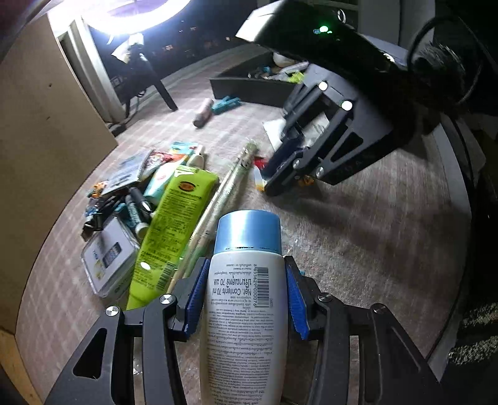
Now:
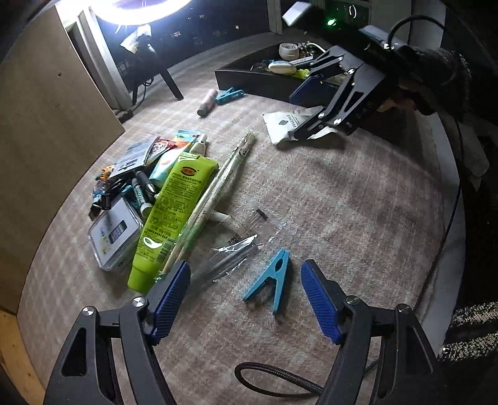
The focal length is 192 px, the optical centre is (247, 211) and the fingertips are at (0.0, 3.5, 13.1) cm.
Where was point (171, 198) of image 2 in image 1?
[169, 217]
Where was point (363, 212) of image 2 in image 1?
[376, 221]
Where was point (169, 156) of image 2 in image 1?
[165, 170]
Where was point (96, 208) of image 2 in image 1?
[89, 229]
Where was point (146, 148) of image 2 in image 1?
[139, 162]
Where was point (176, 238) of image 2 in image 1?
[177, 262]
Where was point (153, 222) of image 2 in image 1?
[150, 244]
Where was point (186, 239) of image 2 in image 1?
[188, 263]
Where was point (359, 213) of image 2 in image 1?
[372, 222]
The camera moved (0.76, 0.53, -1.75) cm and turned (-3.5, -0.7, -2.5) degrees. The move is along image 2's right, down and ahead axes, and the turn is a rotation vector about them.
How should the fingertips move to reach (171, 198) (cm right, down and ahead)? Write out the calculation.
Match in image 1: (169, 217)
Lens distortion: small
Without the rotation = (169, 217) rotated by (3.5, 0.7, 2.5) degrees = (172, 202)
Disparity in y = 202 - 198 = 4 px, too small to triangulate
Depth by eye: about 17.3 cm
Right of the camera: about -7.2 cm
Down from the camera: about -1.3 cm
From the fingertips = (right, down, depth) - fingertips = (-7.2, -1.3, 17.3) - (0.0, 3.5, 13.1) = (-7.2, -4.8, 4.2) cm
If I closed now, would that point be between the fingertips? no
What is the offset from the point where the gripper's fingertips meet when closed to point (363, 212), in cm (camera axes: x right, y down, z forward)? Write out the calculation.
Match in image 1: (376, 221)
Lens distortion: too large to triangulate
Depth by eye: about 17.2 cm
Right of the camera: about 11.9 cm
Down from the camera: about 0.1 cm
From the fingertips = (right, down, depth) - fingertips = (11.9, 0.1, 17.2) - (0.0, 3.5, 13.1) = (11.9, -3.4, 4.1) cm
If I closed now, would that point be between the fingertips? no
